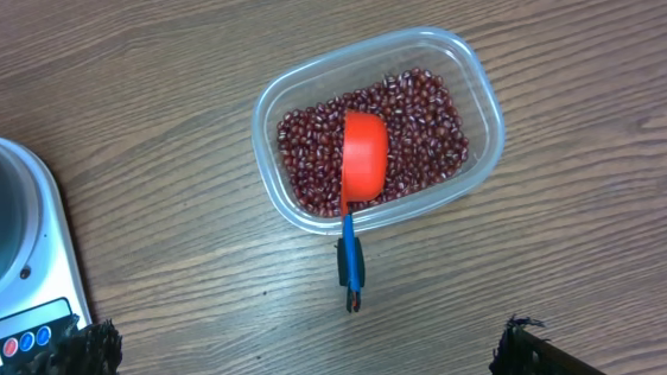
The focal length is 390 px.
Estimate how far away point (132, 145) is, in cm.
33.9
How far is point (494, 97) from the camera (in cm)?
24.7
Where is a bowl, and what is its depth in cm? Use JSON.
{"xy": [429, 48], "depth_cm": 26.5}
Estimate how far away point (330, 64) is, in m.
0.263
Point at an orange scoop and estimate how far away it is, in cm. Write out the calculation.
Pixel: (366, 137)
Edges: (362, 201), (367, 114)
Apparent size = sqrt((367 - 362)**2 + (201 - 114)**2) = 87 px
Actual size ~ 5.8 cm
Depth = focal length * actual size / apparent size = 390 * 5.8 / 87 = 26.0 cm
